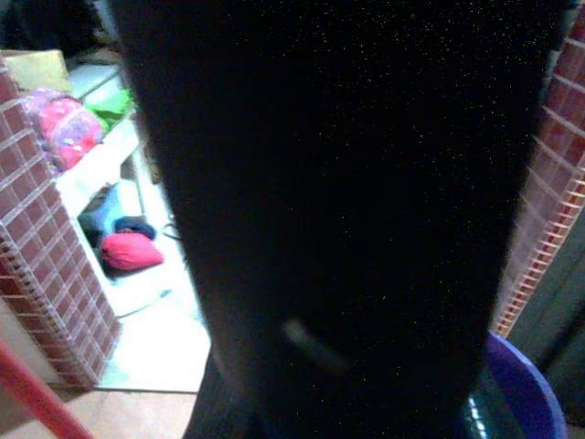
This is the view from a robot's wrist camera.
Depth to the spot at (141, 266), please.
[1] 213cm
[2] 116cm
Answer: 2
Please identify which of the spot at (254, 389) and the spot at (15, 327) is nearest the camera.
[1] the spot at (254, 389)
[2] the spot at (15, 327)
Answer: 1
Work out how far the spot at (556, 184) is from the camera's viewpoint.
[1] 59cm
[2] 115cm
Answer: 1
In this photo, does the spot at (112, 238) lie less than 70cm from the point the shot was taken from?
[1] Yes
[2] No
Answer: 2
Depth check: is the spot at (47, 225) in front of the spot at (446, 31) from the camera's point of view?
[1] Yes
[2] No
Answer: 2
